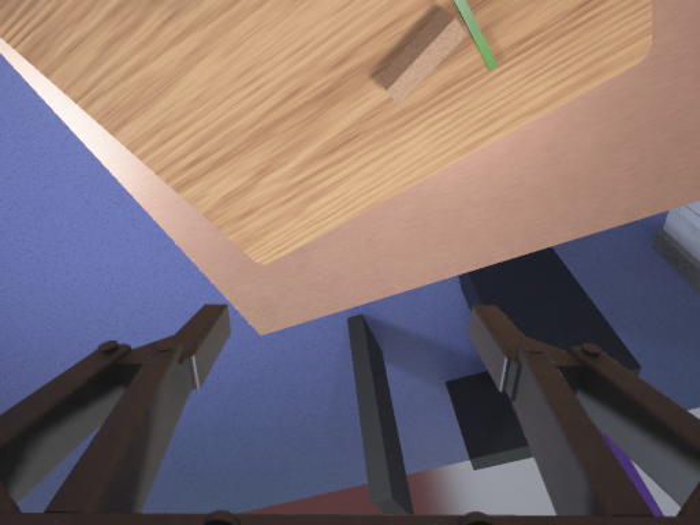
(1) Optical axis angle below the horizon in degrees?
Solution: 46 deg
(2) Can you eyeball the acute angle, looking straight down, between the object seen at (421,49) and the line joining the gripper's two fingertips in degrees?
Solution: 46 deg
